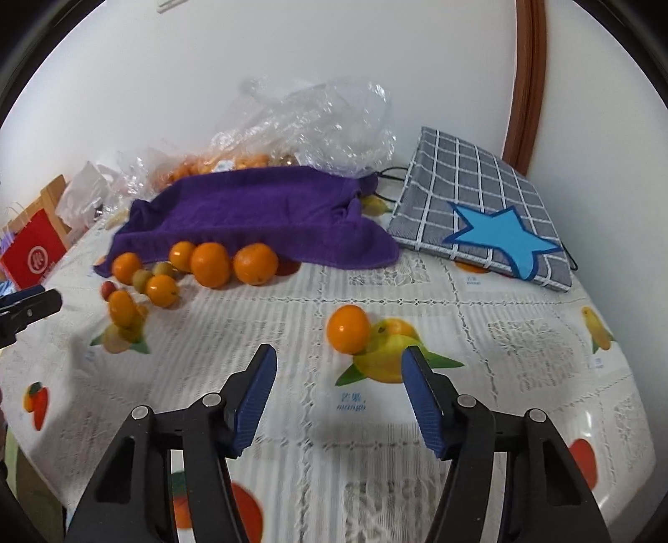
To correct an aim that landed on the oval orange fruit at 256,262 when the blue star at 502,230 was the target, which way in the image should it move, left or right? right
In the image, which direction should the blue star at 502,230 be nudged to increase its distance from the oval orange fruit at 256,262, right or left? right
